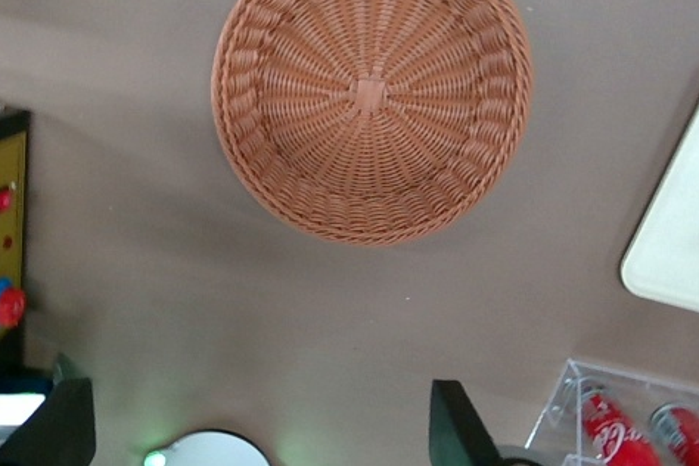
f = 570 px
For a straight-on approach to the basket at (373, 80), shift the end effector 3 inches to the right and 4 inches up.
